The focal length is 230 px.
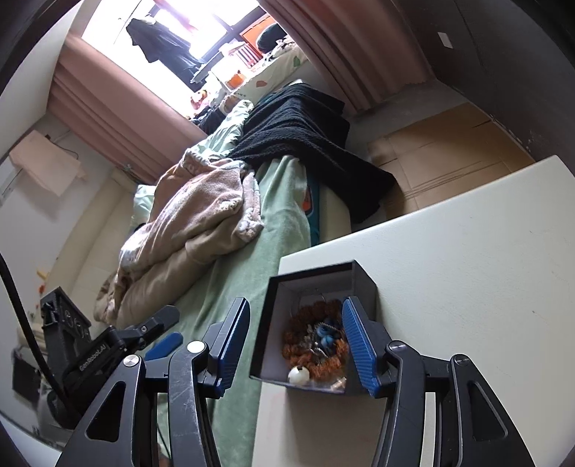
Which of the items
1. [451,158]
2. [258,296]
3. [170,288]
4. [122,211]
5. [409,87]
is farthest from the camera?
[122,211]

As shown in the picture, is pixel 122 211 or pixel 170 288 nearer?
pixel 170 288

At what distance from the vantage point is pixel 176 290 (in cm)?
50.7

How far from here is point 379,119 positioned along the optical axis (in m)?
1.19

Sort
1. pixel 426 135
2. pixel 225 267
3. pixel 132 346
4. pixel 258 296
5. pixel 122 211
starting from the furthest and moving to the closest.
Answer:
pixel 122 211
pixel 426 135
pixel 225 267
pixel 258 296
pixel 132 346

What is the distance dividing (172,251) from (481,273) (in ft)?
1.96

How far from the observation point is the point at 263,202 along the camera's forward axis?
50.3cm

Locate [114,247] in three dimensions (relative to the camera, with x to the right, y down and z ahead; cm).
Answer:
(-163.7, 10.4, 171.4)

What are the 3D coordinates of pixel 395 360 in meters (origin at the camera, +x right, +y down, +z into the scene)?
(0.039, 0.046, 0.067)

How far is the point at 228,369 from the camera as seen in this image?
0.07 metres

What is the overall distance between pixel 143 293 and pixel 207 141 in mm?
916

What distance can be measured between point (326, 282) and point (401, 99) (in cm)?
148.6

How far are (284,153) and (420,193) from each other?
1.746 feet

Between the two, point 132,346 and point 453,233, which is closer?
point 132,346

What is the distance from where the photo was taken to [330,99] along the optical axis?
984 millimetres

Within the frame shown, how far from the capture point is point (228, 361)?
77 millimetres

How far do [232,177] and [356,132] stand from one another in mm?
1030

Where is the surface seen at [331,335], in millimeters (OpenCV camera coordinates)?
(41, 95, 197)

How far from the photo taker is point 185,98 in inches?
77.55

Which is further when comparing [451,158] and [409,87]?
[409,87]

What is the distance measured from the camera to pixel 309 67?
117.7 centimetres

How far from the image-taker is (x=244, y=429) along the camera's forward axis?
8.38 inches

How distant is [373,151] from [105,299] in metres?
1.86
